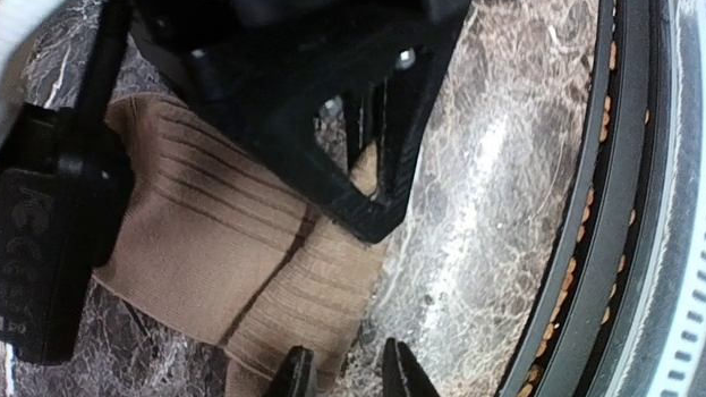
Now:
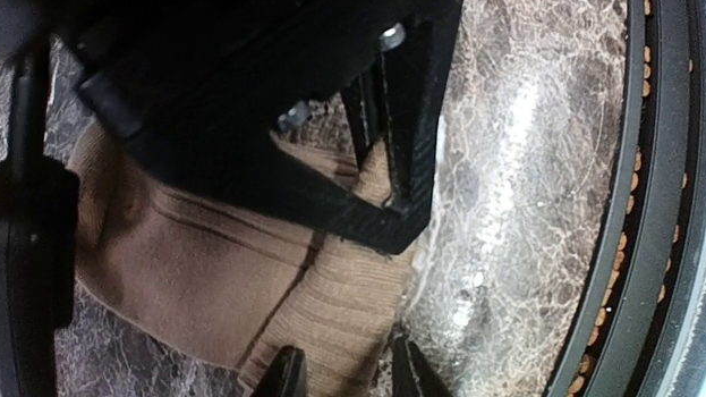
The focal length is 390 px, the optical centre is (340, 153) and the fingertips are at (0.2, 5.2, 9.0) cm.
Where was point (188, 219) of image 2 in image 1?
[188, 202]
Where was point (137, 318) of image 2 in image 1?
[128, 293]
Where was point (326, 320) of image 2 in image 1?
[312, 296]
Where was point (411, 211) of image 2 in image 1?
[392, 205]
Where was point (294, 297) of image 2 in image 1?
[282, 276]
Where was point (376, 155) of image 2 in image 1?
[368, 155]
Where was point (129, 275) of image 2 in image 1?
[124, 252]
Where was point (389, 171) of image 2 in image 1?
[377, 170]
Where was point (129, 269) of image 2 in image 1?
[125, 246]
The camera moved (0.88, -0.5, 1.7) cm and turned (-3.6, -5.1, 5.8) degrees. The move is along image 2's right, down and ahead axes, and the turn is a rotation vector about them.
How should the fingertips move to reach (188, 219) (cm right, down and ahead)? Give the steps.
Match in image 1: (188, 202)
Lens distortion: small
Corrected for the turn = (188, 202) rotated by (3.6, 5.1, -5.8) degrees = (232, 189)
Shift in x = 232 - 188 = 44 px
Pixels from centre = 232 - 340 = -108 px
Depth = (focal length * move right - pixels from centre * move ahead) / shift = (390 * 0.88 - (-108) * 1.7) / 44 = (343.2 - (-183.6)) / 44 = 526.8 / 44 = 12.0 cm
Right of the camera ~ -5.0 cm
Down from the camera ~ 2.2 cm
Offset = (right, down, depth) - fingertips = (-5.0, 2.2, 12.0) - (0.2, 5.2, 9.0) = (-5.2, -3.0, 3.0) cm
Would the fingertips close on that exact spot? no
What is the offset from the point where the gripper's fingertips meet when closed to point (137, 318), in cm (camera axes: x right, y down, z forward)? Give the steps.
Match in image 1: (128, 293)
Lens distortion: noticeable, but triangulation still works here
Corrected for the turn = (128, 293) rotated by (3.6, 5.1, -5.8) degrees = (188, 278)
Shift in x = 188 - 137 = 51 px
Pixels from centre = 188 - 340 = -152 px
Depth = (focal length * move right - pixels from centre * move ahead) / shift = (390 * 0.88 - (-152) * 1.7) / 51 = (343.2 - (-258.4)) / 51 = 601.6 / 51 = 11.8 cm
Right of the camera ~ -7.3 cm
Down from the camera ~ 5.9 cm
Offset = (right, down, depth) - fingertips = (-7.3, 5.9, 11.8) - (0.2, 5.2, 9.0) = (-7.5, 0.7, 2.8) cm
Would the fingertips close on that exact spot? no
